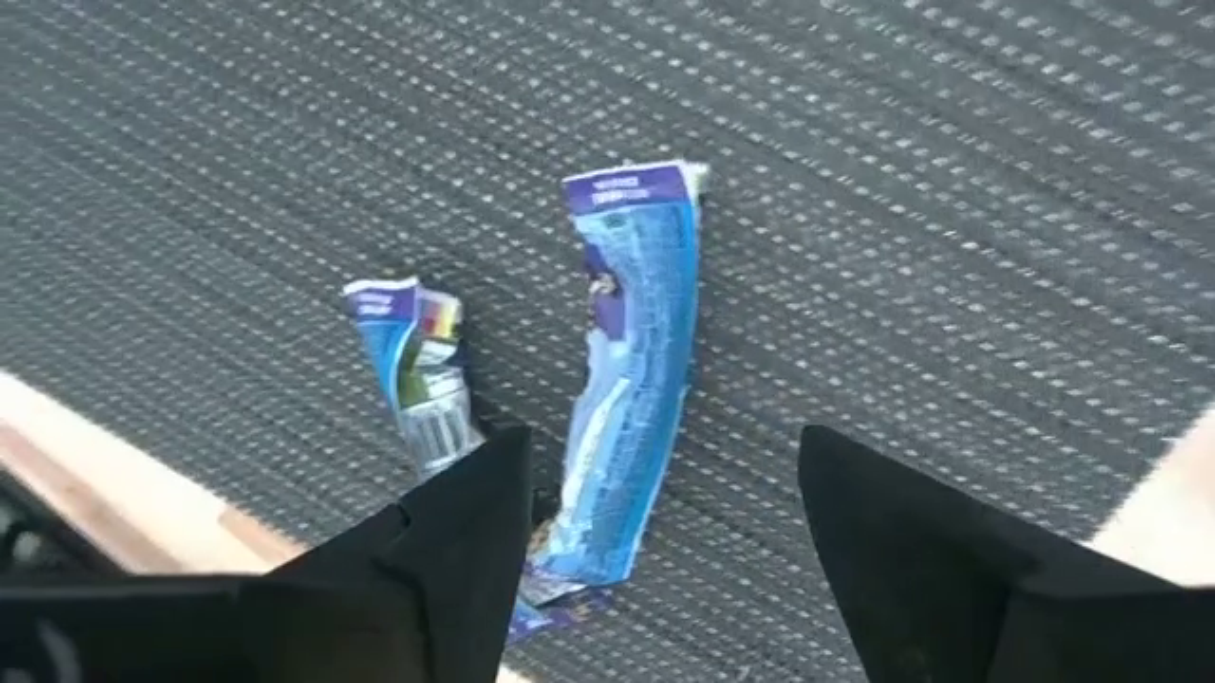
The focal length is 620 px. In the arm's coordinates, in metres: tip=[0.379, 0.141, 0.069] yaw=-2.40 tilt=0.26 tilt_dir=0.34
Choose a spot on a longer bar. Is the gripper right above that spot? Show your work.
Longer bar: pixel (627, 370)
Where the gripper would land: (707, 344)
Error right in the picture: about -0.018 m
Error up in the picture: about 0.000 m
Picture right, in the arm's axes = (cos(yaw), sin(yaw)) = (cos(-2.40), sin(-2.40)) = (-0.737, -0.675)
Picture up, in the arm's axes = (-sin(yaw), cos(yaw)) = (0.675, -0.737)
Move = error right * picture right + error up * picture up = -0.018 * (-0.737, -0.675) + 0.000 * (0.675, -0.737) = (0.013, 0.012) m
Target = tip + move = (0.379, 0.141) + (0.013, 0.012) = (0.392, 0.153) m
Distance to move = sqrt(0.013^2 + 0.012^2) = 0.018 m
Lined up (within 0.02 m)? 0.018 < 0.02, so yes
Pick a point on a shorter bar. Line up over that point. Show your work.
Shorter bar: pixel (414, 370)
Where the gripper would land: (707, 344)
Error right in the picture: about -0.080 m
Error up in the picture: about -0.006 m
Picture right, in the arm's axes = (cos(yaw), sin(yaw)) = (cos(-2.40), sin(-2.40)) = (-0.737, -0.675)
Picture up, in the arm's axes = (-sin(yaw), cos(yaw)) = (0.675, -0.737)
Move = error right * picture right + error up * picture up = -0.080 * (-0.737, -0.675) + (-0.006) * (0.675, -0.737) = (0.055, 0.058) m
Target = tip + move = (0.379, 0.141) + (0.055, 0.058) = (0.434, 0.199) m
Distance to move = sqrt(0.055^2 + 0.058^2) = 0.080 m
Lined up before moving (within 0.02 m)? 0.080 >= 0.02, so no
